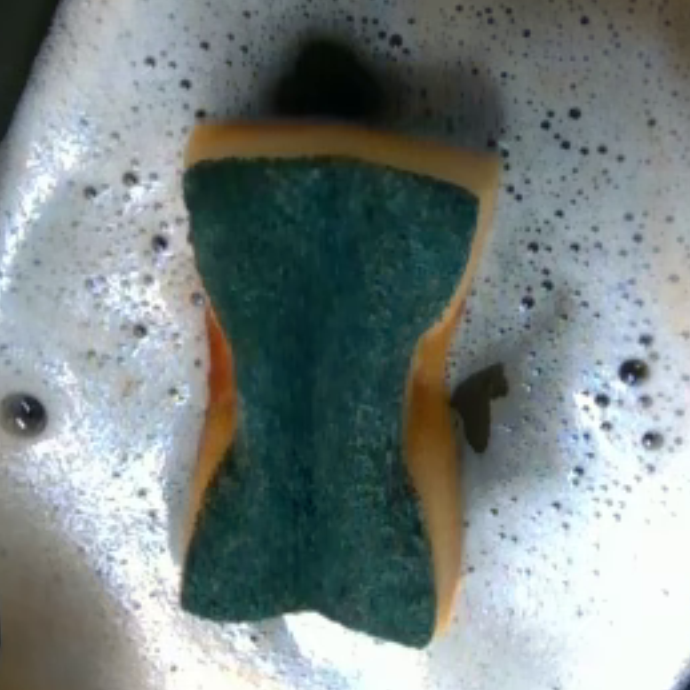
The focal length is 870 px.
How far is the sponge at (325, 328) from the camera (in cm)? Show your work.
Actual size ≈ 8.6 cm
Edge pixels: (298, 611), (345, 126)
Size in pixels = √((345 − 298)² + (611 − 126)²) = 487 px
Depth = focal length × actual size / size in pixels = 870 × 8.6 / 487 = 15.4 cm
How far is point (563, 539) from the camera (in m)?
0.180
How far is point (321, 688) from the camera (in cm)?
19.4
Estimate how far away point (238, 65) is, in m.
0.163
